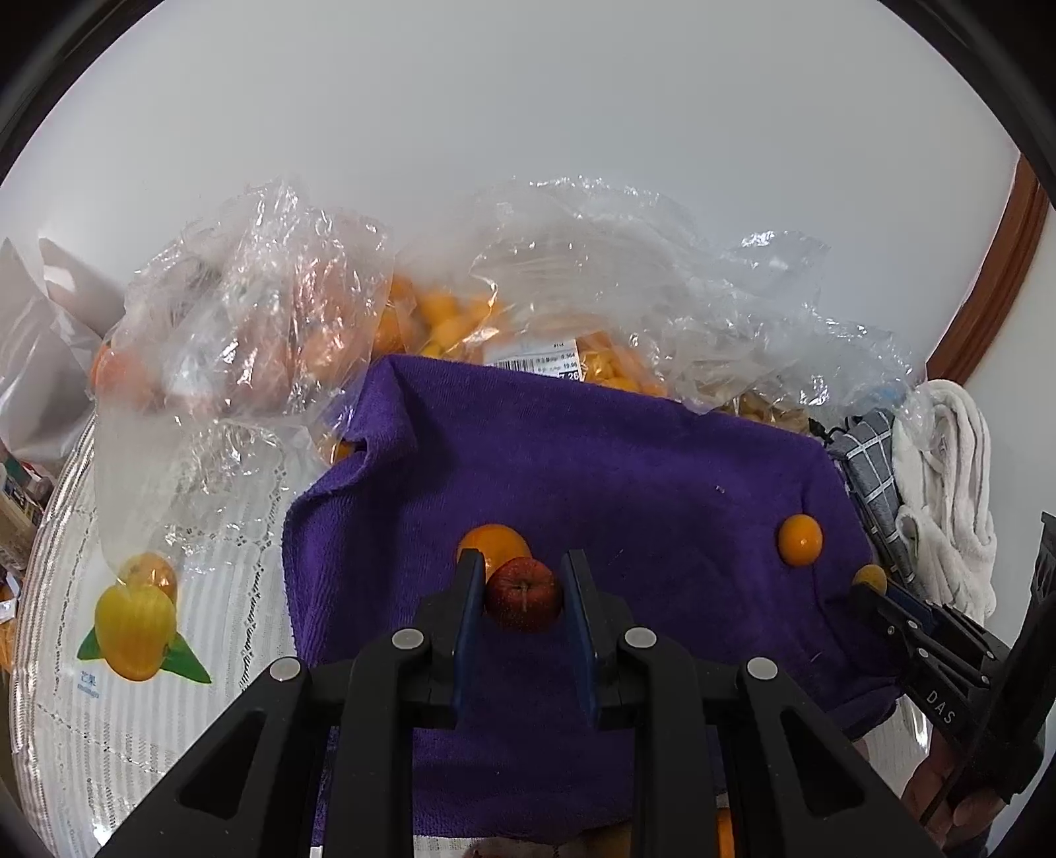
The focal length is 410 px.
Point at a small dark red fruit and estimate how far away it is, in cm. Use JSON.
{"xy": [522, 594], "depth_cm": 10.5}
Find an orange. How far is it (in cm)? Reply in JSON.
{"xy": [800, 534], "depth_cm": 20.6}
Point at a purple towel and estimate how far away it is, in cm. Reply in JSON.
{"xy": [676, 501], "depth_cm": 23.0}
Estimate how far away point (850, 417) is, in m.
0.324
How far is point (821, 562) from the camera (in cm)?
21.9
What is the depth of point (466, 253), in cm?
21.8
